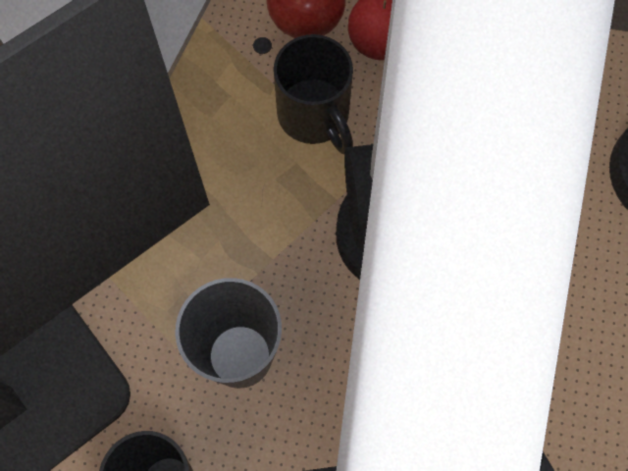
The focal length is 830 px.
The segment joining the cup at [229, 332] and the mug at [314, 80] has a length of 10.6 inches.
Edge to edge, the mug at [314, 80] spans 2.7 inches.
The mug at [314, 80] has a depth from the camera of 33.1 inches.
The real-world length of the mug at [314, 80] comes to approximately 4.2 inches.
